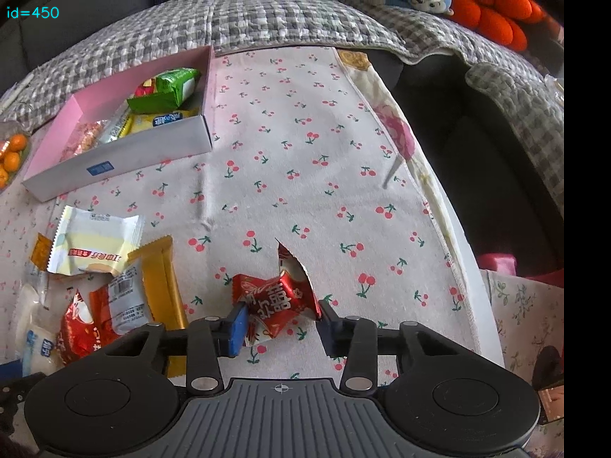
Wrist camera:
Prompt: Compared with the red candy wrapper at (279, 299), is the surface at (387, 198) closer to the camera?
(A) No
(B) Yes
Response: A

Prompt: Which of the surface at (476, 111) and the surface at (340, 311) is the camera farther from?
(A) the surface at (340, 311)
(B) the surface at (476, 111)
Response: B

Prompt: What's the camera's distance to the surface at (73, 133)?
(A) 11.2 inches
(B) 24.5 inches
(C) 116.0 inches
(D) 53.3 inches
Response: A

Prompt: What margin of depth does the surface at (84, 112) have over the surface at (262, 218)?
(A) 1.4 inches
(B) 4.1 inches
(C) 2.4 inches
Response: B

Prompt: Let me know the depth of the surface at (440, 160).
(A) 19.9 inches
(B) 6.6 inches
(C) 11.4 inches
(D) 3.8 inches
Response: A

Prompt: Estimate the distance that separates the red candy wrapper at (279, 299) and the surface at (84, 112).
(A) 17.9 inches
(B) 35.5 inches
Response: A

